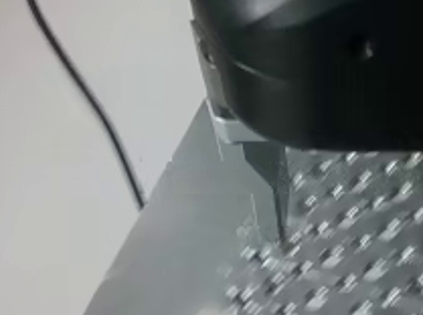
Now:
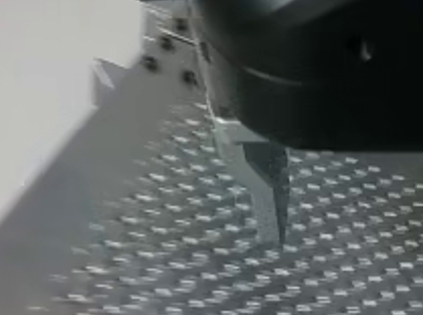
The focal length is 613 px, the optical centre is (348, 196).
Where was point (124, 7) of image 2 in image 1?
out of view
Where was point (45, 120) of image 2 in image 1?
out of view
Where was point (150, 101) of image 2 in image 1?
out of view
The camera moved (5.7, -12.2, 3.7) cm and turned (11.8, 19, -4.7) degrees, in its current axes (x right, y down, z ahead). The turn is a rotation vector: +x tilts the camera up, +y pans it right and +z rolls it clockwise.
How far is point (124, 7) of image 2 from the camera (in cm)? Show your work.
In image 1: out of view, so can't triangulate
Depth ≈ 54.6 cm
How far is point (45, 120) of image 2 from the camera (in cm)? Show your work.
In image 1: out of view, so can't triangulate
Depth ≈ 42.8 cm
